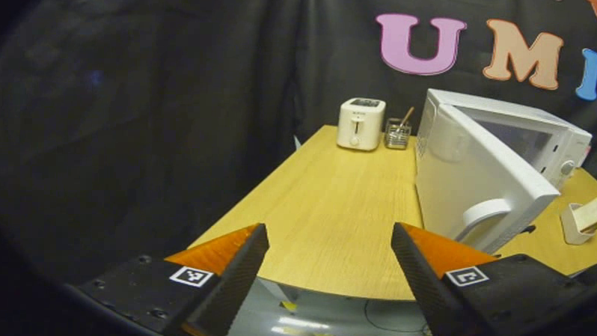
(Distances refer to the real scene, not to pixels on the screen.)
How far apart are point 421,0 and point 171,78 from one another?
827 millimetres

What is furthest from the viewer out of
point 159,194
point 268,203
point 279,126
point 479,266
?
point 279,126

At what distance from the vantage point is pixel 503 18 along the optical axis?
41.7cm

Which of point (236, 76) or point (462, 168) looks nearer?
point (462, 168)

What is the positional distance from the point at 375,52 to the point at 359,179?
0.540 metres

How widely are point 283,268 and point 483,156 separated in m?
0.295

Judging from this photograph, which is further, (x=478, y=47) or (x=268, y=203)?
(x=478, y=47)

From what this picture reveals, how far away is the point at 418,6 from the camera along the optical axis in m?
0.557

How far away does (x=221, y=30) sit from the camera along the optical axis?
514 mm

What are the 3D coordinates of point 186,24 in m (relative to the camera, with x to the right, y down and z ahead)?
(-0.284, -0.367, 0.424)

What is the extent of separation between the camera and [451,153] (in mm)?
311

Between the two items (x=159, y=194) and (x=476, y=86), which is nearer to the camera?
(x=159, y=194)

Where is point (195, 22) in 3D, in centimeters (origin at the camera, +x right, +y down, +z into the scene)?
(-27.0, -38.6, 44.1)

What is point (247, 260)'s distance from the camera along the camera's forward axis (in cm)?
11.3

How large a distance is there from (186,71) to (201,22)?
14.8 cm

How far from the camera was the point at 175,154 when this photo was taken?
52.9cm

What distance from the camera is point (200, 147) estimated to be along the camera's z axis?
592mm

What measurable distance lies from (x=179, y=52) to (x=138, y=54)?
11.2 cm

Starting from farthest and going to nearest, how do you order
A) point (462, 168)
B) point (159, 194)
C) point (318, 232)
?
point (159, 194) → point (318, 232) → point (462, 168)

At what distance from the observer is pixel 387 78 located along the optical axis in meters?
0.746

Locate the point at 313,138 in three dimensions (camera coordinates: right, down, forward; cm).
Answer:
(4.7, -11.1, 77.6)

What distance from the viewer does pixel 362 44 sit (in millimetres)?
716
